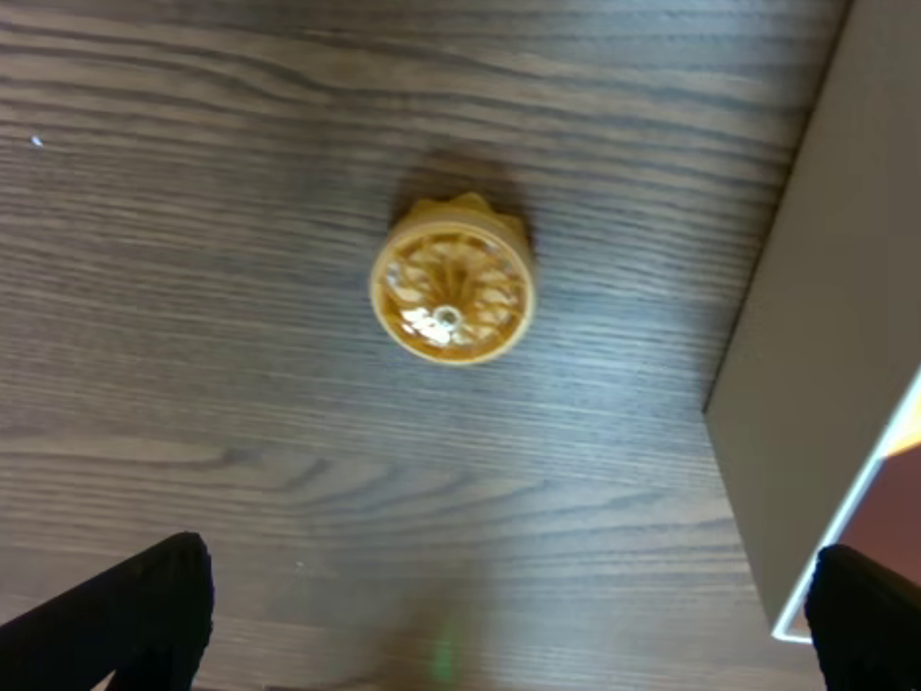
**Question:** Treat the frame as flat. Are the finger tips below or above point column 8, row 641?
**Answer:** Above

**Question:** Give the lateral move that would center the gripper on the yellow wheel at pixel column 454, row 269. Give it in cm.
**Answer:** Left 1.7 centimetres

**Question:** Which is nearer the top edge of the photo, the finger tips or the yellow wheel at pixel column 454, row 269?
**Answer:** The yellow wheel at pixel column 454, row 269

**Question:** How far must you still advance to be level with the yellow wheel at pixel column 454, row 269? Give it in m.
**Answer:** 0.109 metres

